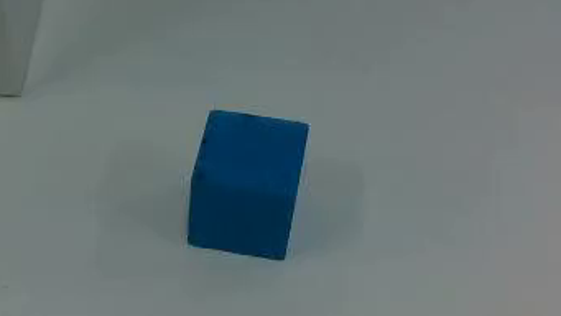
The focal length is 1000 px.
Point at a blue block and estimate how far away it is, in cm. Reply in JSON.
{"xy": [249, 185], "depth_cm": 46.2}
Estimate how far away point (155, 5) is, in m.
0.630
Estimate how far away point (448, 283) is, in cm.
48.9
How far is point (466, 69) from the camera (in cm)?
59.1
